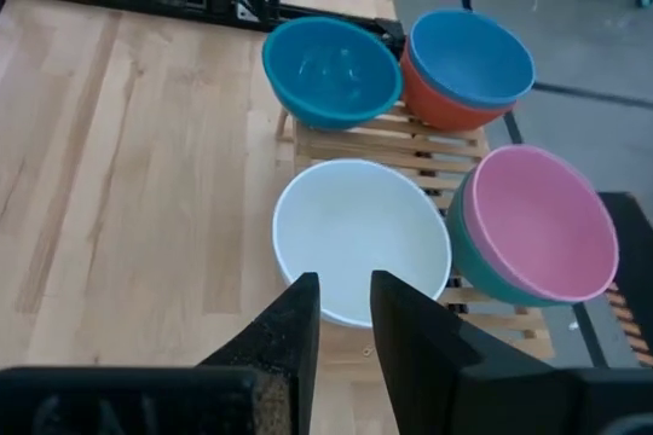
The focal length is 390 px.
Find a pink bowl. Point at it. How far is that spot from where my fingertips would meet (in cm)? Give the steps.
Where the fingertips would meet: pixel (346, 285), depth ≈ 10.9 cm
Pink bowl: pixel (538, 222), depth ≈ 39.1 cm
Forward = object depth − fingertip depth = 39.1 − 10.9 = 28.2 cm
Right of the fingertips ≈ 22.1 cm
Down from the fingertips ≈ -1.5 cm
Total distance = √(forward² + right² + down²) = √(28.2² + 22.1² + (-1.5)²) = 35.9 cm
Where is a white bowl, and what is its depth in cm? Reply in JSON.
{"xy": [358, 225], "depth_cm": 37.1}
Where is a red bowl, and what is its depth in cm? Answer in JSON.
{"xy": [439, 110], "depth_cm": 43.6}
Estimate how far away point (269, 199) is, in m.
0.597
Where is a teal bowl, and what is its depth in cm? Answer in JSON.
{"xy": [471, 265], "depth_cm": 34.5}
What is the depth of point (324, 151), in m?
0.448
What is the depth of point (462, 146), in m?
0.482
